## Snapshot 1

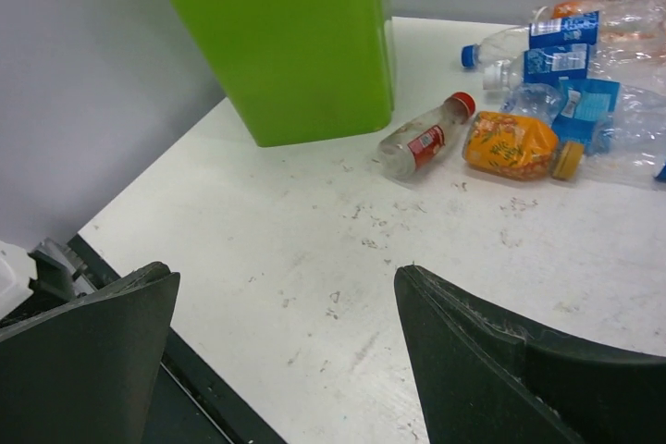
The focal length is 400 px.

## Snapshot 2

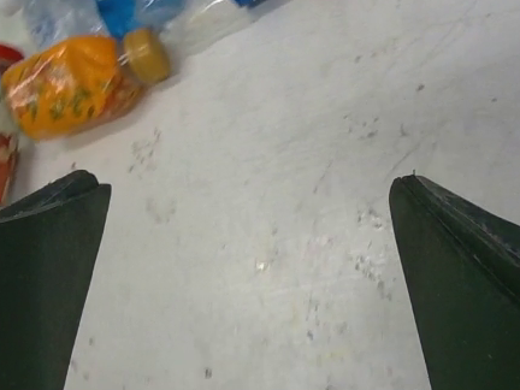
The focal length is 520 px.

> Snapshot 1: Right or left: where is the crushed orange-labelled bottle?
right
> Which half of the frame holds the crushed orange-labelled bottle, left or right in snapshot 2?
left
